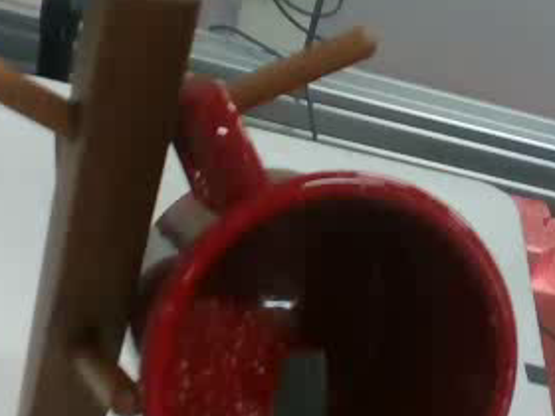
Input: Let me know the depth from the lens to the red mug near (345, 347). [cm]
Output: 39.4
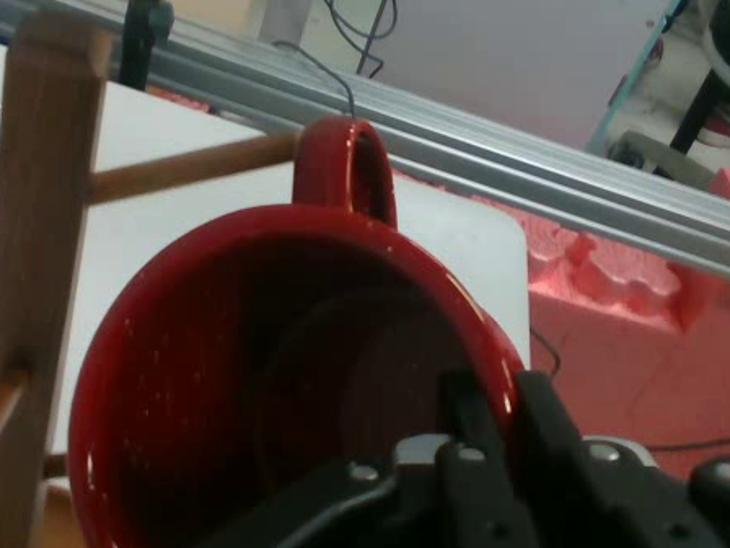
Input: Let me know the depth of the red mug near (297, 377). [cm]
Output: 24.9
